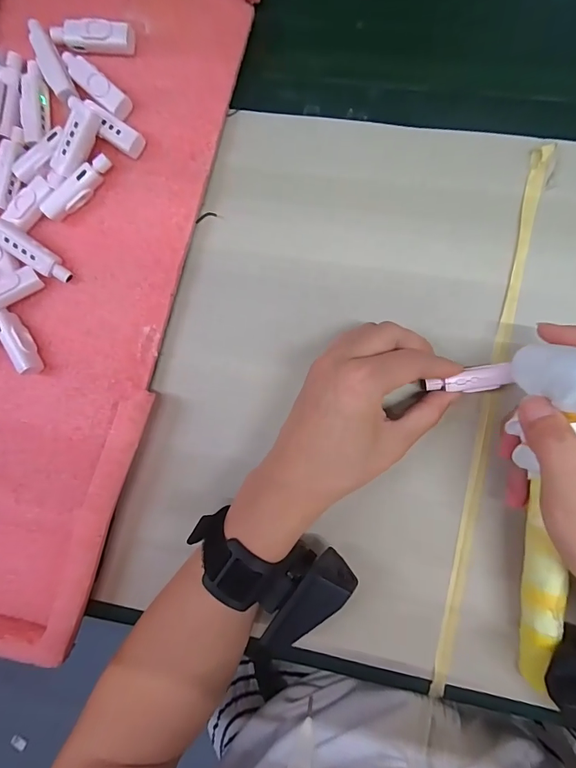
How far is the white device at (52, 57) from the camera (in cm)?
26.9
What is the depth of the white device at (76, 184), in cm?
27.0
